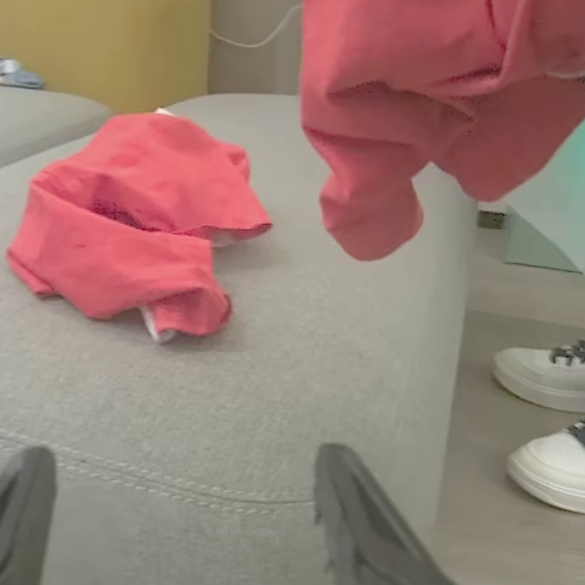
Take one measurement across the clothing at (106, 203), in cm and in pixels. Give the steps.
Real size: about 12.3 cm
Edges: (38, 174), (212, 250)
Size in pixels = sqrt((212 - 38)^2 + (250 - 174)^2) = 190 px
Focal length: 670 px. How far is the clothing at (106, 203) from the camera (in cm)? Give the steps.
Depth = focal length * real size / size in pixels = 670 * 12.3 / 190 = 43.4 cm
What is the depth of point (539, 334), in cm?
124.2
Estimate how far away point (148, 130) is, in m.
0.465
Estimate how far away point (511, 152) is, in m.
0.209
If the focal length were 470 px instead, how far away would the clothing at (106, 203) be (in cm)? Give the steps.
Depth = focal length * real size / size in pixels = 470 * 12.3 / 190 = 30.4 cm
